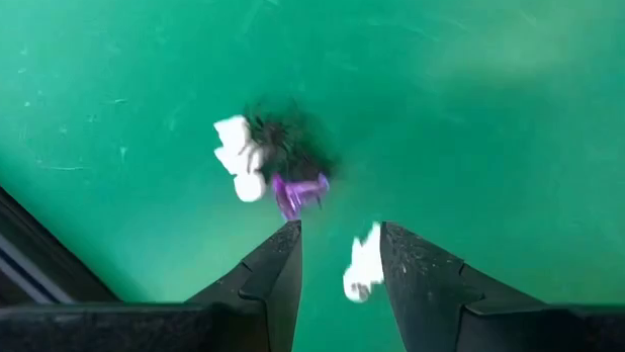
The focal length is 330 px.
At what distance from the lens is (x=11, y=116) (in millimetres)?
157

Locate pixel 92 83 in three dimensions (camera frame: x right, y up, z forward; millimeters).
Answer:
(-98, 41, 145)

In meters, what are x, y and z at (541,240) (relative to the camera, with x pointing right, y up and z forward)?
(0.099, -0.028, 0.140)

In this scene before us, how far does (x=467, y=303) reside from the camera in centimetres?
5.8

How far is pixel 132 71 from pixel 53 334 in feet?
0.431

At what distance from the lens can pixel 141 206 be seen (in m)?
0.164

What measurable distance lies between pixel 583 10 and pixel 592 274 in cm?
10.9

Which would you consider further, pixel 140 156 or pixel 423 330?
pixel 140 156

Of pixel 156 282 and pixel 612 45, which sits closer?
pixel 612 45

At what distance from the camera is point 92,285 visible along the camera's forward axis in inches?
7.19

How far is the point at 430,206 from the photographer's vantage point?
14.2cm

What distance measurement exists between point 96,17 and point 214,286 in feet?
0.434

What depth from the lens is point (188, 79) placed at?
13.8cm

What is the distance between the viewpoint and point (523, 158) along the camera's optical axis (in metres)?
0.129

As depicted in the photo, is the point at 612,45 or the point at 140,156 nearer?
the point at 612,45

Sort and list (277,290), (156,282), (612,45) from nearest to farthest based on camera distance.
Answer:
(277,290) < (612,45) < (156,282)

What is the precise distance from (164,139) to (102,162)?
0.123ft

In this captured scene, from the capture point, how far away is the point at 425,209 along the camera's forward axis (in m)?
0.143

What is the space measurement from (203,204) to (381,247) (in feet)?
0.305

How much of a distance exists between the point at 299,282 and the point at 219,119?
80 millimetres

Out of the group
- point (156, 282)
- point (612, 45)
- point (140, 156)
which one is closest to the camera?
point (612, 45)

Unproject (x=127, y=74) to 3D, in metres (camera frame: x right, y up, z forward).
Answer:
(-0.080, 0.044, 0.141)

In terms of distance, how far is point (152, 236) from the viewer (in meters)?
0.170
